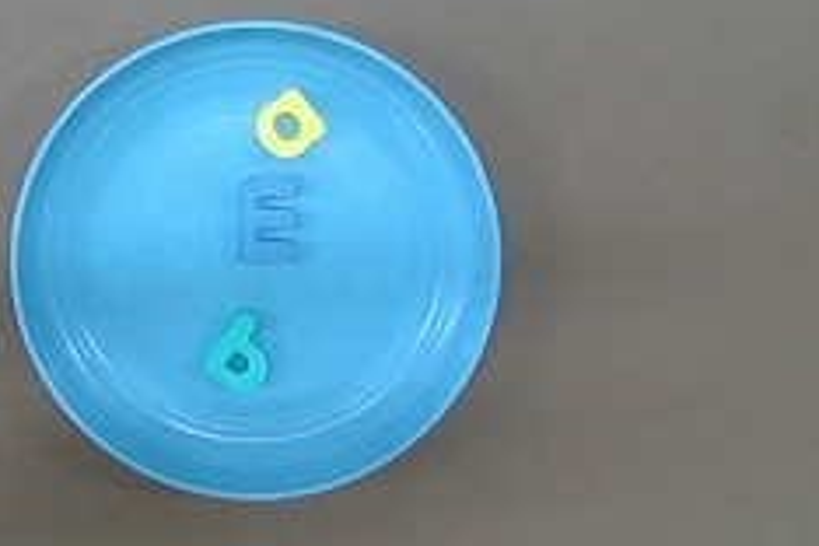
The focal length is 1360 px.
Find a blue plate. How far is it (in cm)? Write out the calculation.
Pixel: (257, 236)
Edge pixels: (15, 260), (498, 260)
Apparent size = 498 - 15 = 483 px
Real size: about 19.5 cm
Depth = focal length * real size / apparent size = 1360 * 19.5 / 483 = 54.9 cm
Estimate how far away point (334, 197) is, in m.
0.562
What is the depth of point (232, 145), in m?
0.559
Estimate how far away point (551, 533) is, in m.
0.590
